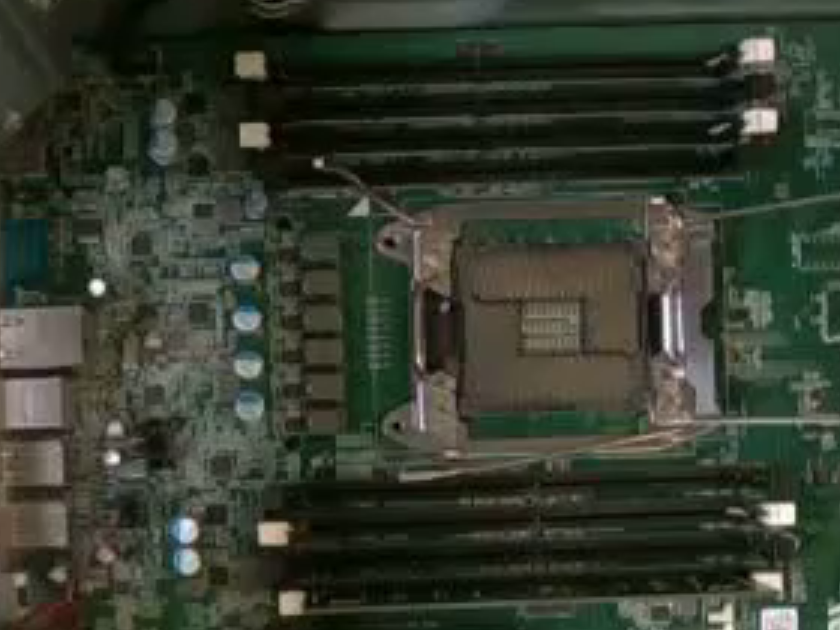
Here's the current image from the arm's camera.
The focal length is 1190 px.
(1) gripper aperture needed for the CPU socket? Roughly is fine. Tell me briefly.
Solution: Probably around 8 cm.
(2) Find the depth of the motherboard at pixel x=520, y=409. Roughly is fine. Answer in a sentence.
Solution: The motherboard at pixel x=520, y=409 sits about 35 cm away.
